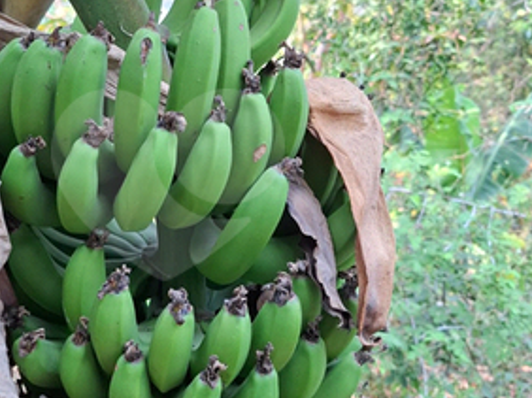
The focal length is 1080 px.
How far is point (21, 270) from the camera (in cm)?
87.0
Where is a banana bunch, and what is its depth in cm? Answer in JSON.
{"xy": [180, 263], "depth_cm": 88.5}
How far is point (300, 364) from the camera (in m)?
0.869
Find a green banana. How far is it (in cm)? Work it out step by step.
Pixel: (195, 74)
Opposite edges: (180, 165), (206, 6)
Size in pixels = √((206 − 180)² + (165 − 6)²) = 161 px
Real size ≈ 12.6 cm
Distance = focal length × real size ÷ size in pixels = 1080 × 12.6 ÷ 161 = 84.5 cm
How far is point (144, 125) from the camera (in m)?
0.817
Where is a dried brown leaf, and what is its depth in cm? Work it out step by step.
Pixel: (361, 185)
Opposite edges: (336, 78), (385, 325)
Size in pixels = √((385 − 336)² + (325 − 78)²) = 252 px
Real size ≈ 20.8 cm
Distance = focal length × real size ÷ size in pixels = 1080 × 20.8 ÷ 252 = 89.1 cm
